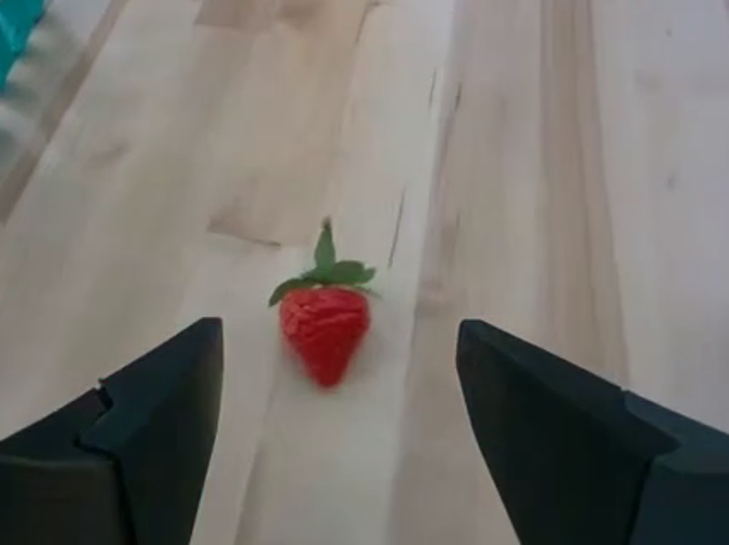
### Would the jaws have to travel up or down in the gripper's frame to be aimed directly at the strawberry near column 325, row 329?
Down

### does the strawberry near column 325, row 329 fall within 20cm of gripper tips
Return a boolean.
True

